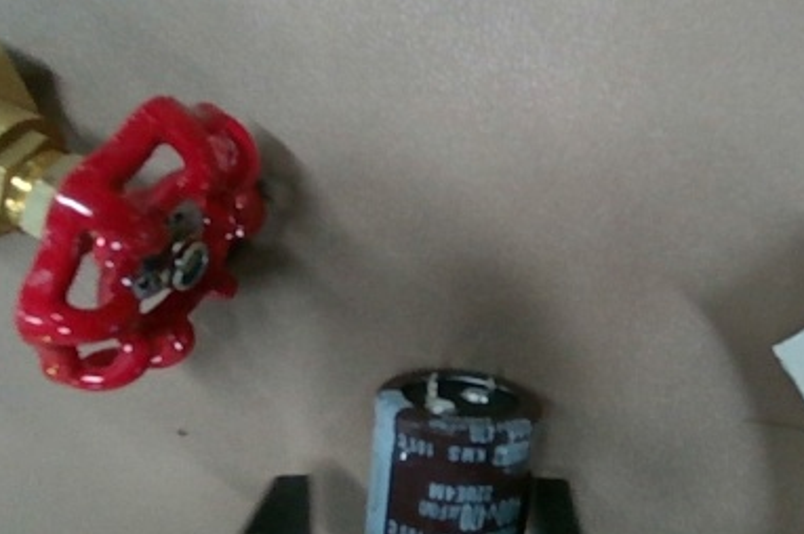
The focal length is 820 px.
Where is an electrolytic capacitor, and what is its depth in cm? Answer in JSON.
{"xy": [447, 514], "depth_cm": 13.7}
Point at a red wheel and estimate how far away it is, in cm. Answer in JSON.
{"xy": [131, 244], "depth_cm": 11.4}
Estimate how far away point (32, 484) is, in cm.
17.4
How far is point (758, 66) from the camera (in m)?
0.148
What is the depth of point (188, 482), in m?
0.171
